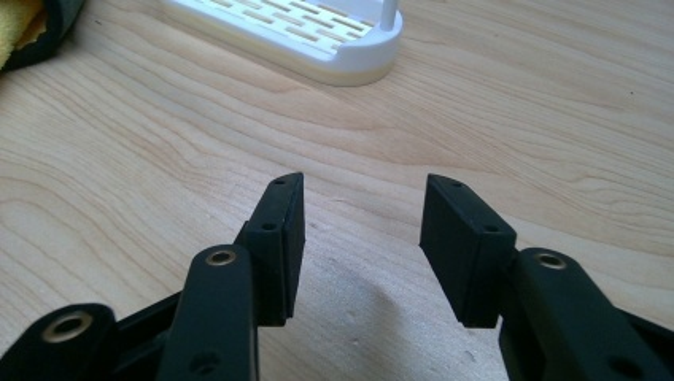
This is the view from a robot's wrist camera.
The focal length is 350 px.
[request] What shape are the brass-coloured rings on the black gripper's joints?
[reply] Round
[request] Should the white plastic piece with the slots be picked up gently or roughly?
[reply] Gently
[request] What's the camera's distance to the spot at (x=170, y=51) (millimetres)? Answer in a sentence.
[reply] In camera coordinates, the spot at (x=170, y=51) has a depth of 201 mm.
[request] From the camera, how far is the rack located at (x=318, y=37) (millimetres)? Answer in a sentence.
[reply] From the viewpoint of this photo, the rack located at (x=318, y=37) is 200 mm away.
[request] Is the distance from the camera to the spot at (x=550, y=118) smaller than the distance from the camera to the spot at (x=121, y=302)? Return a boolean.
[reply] false
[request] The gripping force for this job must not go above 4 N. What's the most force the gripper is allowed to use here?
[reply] 4 N
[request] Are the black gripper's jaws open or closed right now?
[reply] Open
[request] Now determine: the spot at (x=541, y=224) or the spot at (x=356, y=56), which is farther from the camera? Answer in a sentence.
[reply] Measured from the camera, the farther of the spot at (x=541, y=224) and the spot at (x=356, y=56) is the spot at (x=356, y=56).
